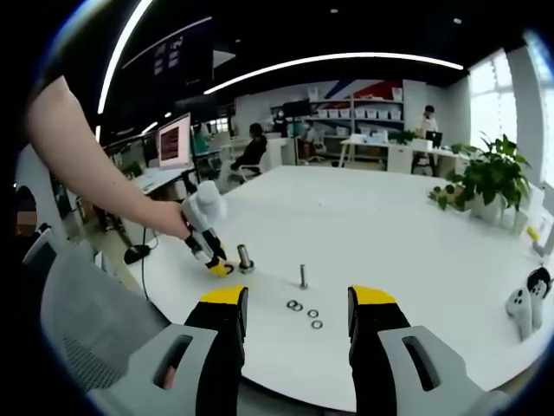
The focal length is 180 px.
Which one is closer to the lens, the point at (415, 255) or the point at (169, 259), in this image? The point at (415, 255).
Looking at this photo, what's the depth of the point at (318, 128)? 5.20 metres.
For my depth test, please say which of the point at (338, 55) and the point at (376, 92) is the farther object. The point at (376, 92).
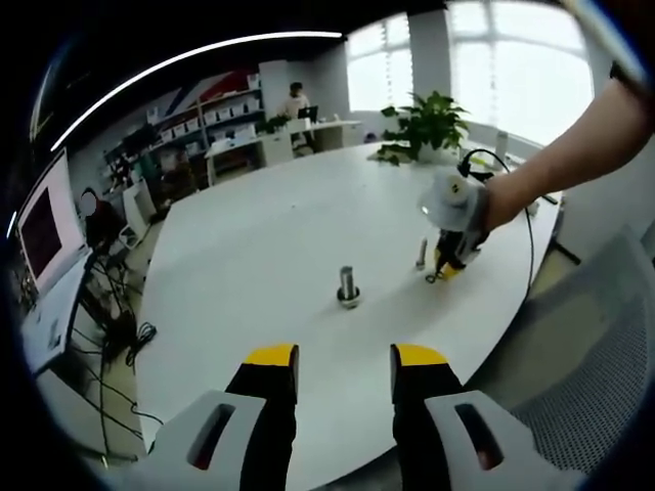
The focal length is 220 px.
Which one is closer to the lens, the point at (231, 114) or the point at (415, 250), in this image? The point at (415, 250).
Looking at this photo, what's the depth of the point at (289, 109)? 3.39 metres.
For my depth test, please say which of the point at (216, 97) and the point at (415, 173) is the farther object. The point at (216, 97).
